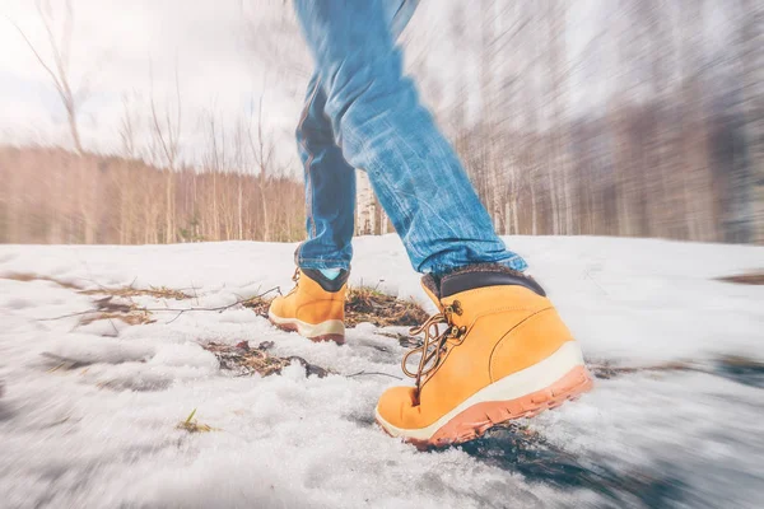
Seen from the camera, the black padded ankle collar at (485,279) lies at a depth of 24.1 inches.
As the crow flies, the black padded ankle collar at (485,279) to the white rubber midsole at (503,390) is 5.9 inches.
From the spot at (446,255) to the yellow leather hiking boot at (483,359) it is 6.3 inches.
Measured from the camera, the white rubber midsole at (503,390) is 21.7 inches away.
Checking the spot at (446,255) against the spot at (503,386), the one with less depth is the spot at (503,386).
